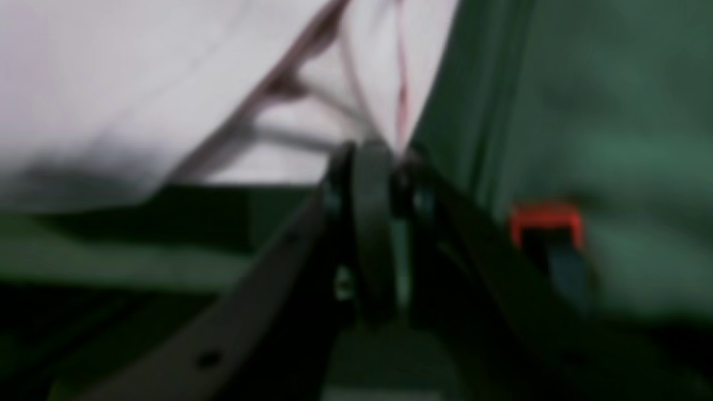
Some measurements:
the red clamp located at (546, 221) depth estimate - 0.169 m
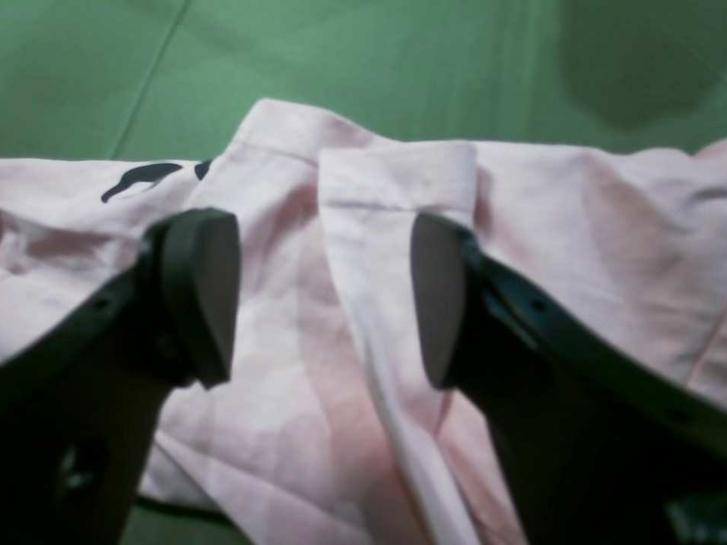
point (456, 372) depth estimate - 0.091 m
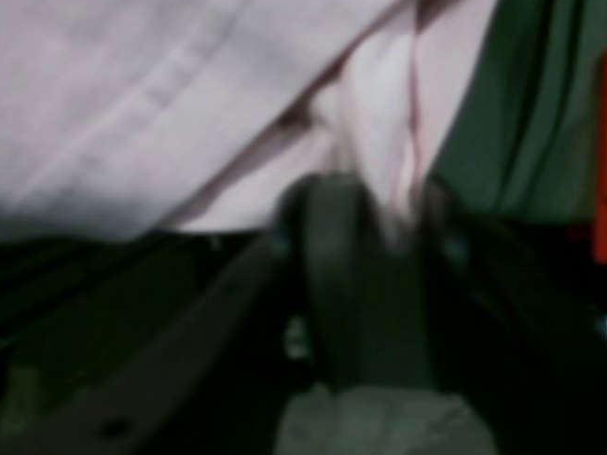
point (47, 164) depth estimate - 0.135 m
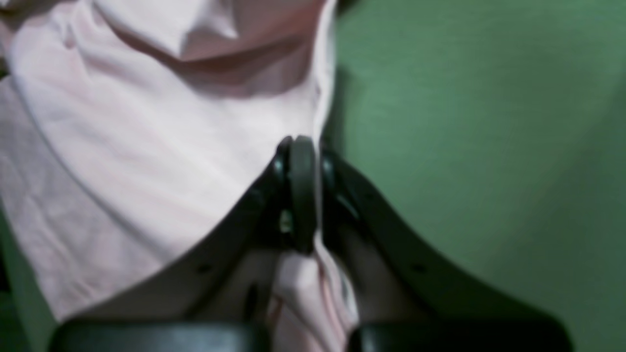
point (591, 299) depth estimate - 0.075 m
